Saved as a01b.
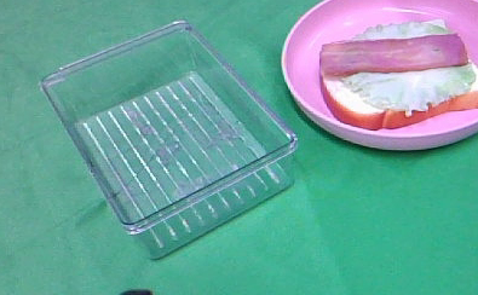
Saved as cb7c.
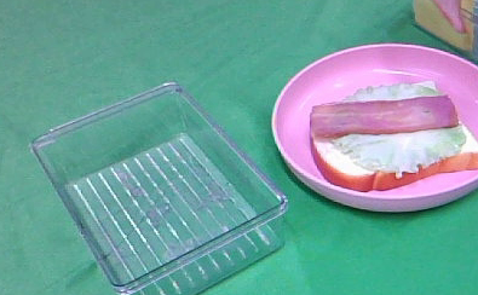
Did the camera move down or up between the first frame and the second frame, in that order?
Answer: up
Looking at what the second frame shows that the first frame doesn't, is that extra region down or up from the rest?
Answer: up
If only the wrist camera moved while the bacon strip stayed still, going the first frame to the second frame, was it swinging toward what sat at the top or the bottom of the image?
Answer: the top
